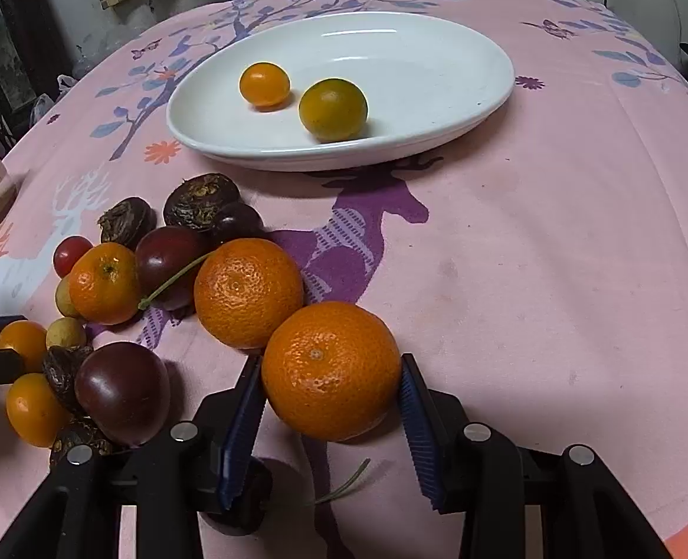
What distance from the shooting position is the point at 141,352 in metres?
0.124

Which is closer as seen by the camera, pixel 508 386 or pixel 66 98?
pixel 508 386

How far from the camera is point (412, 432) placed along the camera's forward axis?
97 millimetres

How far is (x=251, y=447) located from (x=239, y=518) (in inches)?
1.19

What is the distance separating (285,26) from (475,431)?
1.233ft

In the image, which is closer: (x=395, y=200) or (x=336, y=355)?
(x=336, y=355)

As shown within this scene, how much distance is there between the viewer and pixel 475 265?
0.496 feet

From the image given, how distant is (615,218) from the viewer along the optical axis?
15.1 centimetres

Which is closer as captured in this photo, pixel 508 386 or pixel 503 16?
pixel 508 386

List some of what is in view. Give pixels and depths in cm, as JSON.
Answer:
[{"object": "white oval dish", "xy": [448, 46], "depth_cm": 25.9}, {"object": "mandarin", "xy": [330, 369], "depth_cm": 10.0}]

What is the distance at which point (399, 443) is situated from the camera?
11.8 centimetres

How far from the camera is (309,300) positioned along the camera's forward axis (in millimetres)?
156

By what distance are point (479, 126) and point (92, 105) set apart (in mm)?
472

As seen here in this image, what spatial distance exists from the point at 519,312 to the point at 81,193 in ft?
1.062

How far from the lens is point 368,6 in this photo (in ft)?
1.228

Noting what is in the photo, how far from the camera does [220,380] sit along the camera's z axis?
14.2 centimetres

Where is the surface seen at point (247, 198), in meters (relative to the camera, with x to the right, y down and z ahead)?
(-0.055, -0.046, 0.200)

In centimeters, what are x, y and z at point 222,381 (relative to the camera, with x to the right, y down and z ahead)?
(-5.1, 4.3, 14.2)
